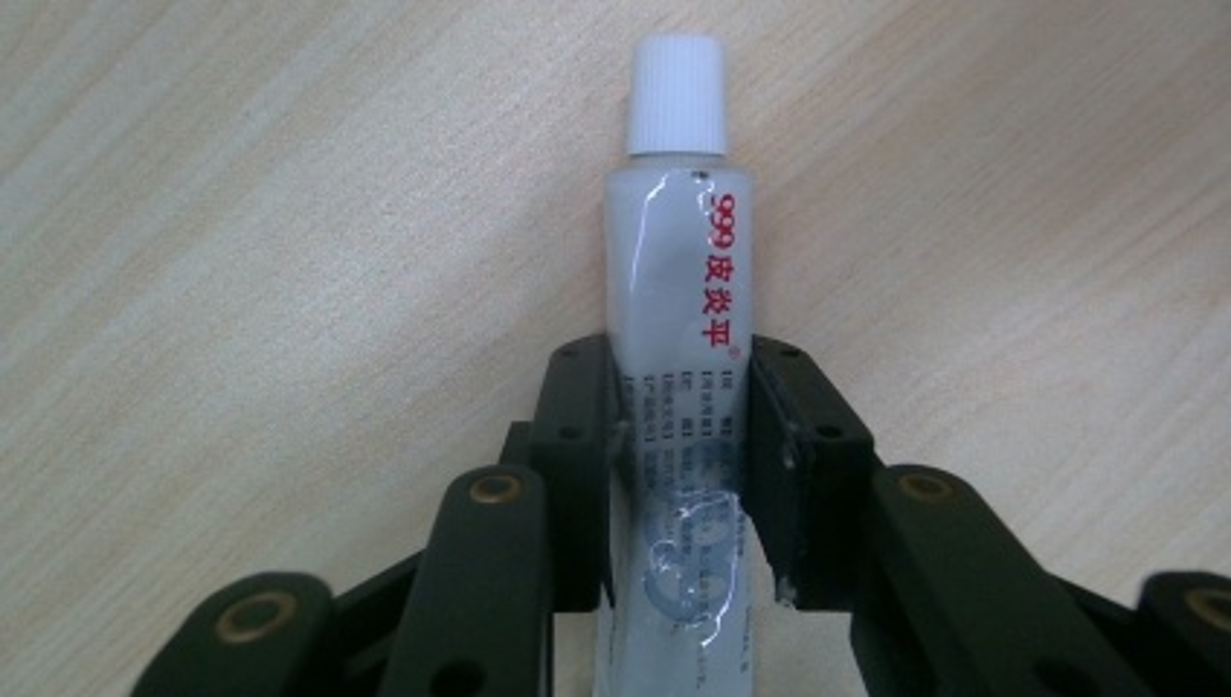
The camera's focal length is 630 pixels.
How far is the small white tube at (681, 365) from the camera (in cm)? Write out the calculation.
True size ≈ 1.8 cm
Opposite edges: (619, 365), (747, 365)
Apparent size = 747 − 619 = 128 px
Depth = focal length × true size / apparent size = 630 × 1.8 / 128 = 8.9 cm
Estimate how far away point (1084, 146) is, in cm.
10.9
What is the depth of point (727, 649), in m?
0.095
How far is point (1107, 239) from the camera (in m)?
0.112
